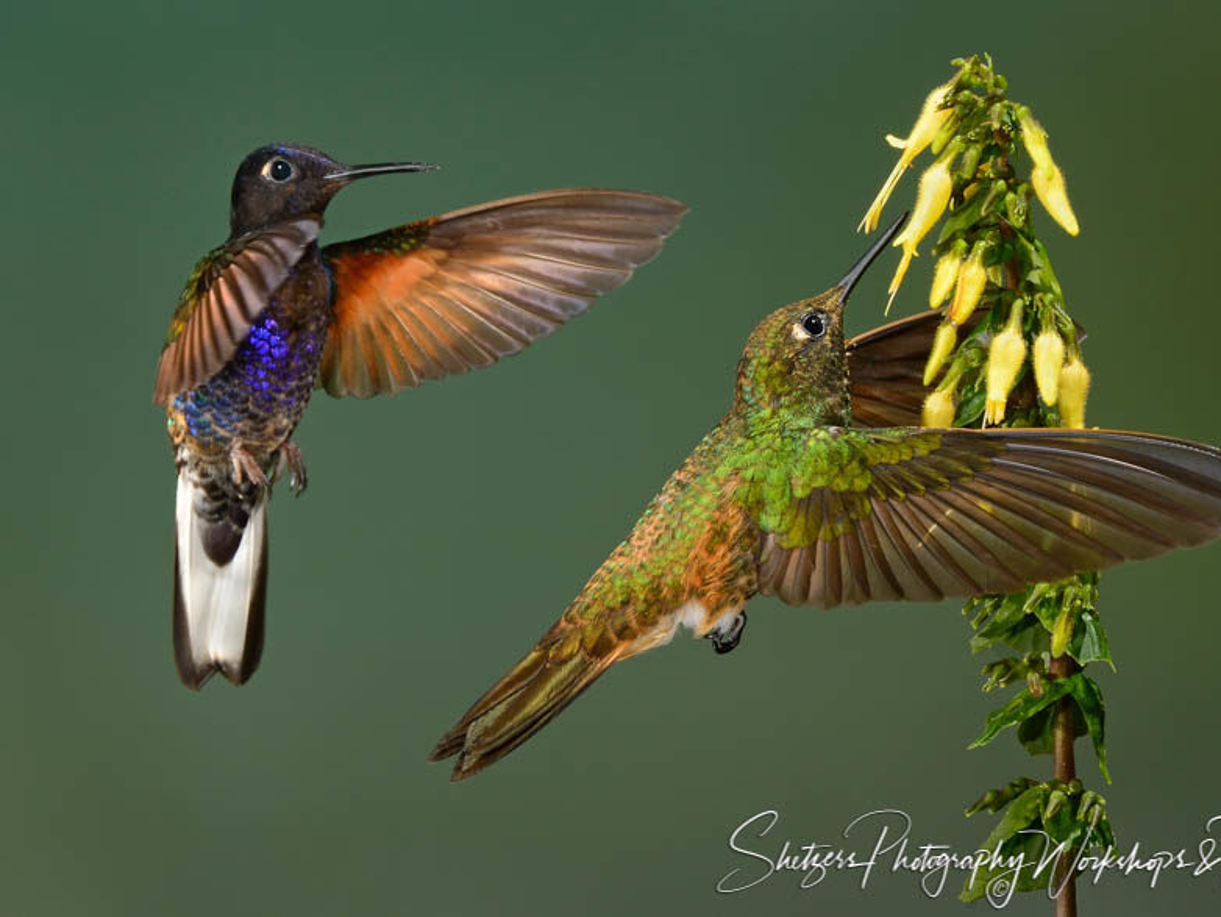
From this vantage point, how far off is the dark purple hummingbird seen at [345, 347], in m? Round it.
Somewhere near 0.41 metres.
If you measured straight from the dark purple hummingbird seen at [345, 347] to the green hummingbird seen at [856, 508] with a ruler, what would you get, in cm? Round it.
roughly 12 centimetres
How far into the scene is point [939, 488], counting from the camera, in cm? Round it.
Looks like 32 centimetres.
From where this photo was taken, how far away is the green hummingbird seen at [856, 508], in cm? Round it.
It's about 33 centimetres away.
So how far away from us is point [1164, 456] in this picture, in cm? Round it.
It's 29 centimetres away.
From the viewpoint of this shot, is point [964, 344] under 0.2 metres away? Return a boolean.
false
